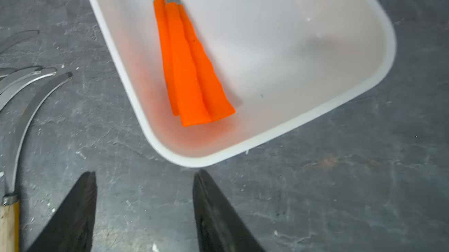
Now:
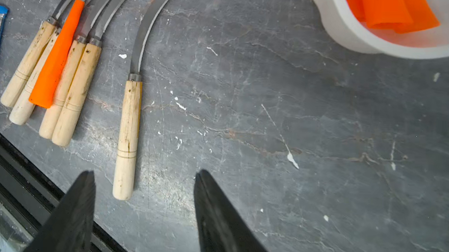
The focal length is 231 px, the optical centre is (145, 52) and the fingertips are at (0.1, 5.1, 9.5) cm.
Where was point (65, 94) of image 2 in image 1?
out of view
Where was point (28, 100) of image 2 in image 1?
out of view
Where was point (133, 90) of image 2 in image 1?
[5, 215]
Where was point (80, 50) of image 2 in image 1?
out of view
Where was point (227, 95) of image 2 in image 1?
[98, 197]
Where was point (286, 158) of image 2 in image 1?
[152, 249]
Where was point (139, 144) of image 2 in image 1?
out of view
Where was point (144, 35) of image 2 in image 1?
[16, 151]
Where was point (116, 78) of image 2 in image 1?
out of view
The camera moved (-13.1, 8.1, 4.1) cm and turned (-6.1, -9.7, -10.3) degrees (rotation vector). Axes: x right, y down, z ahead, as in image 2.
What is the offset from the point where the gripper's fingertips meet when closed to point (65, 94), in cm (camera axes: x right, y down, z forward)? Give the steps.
Same point in image 1: out of view, so can't triangulate
Estimated depth ≈ 30.7 cm
Right of the camera ≈ -10.6 cm
Down from the camera ≈ 5.2 cm
Offset = (right, down, depth) - fingertips = (-10.6, 5.2, 30.7) - (0.1, 5.1, 9.5) = (-10.7, 0.1, 21.2) cm
Would closing now pinch that exact spot? no
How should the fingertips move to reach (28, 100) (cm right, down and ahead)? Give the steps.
Same point in image 1: out of view, so can't triangulate
Estimated depth ≈ 29.5 cm
Right of the camera ≈ -14.9 cm
Down from the camera ≈ 5.8 cm
Offset = (right, down, depth) - fingertips = (-14.9, 5.8, 29.5) - (0.1, 5.1, 9.5) = (-15.0, 0.7, 20.0) cm
Would closing now pinch that exact spot? no
